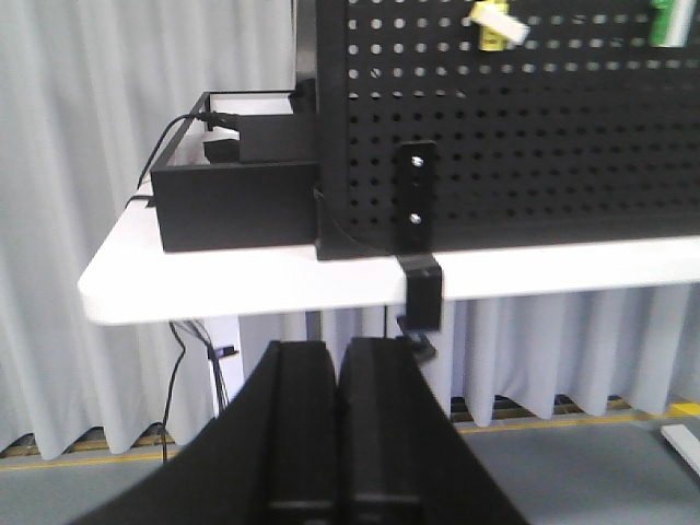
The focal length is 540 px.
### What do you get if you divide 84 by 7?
84 divided by 7 is 12.

### I'm wondering how far the black box at (235, 201) is from the black clamp bracket at (418, 246). Give it in m. Tell me briefly.
Roughly 0.15 m.

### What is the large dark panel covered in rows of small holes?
A black pegboard.

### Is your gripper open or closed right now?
My gripper looks closed, with its two black fingers together.

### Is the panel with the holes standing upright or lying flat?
It is standing upright.

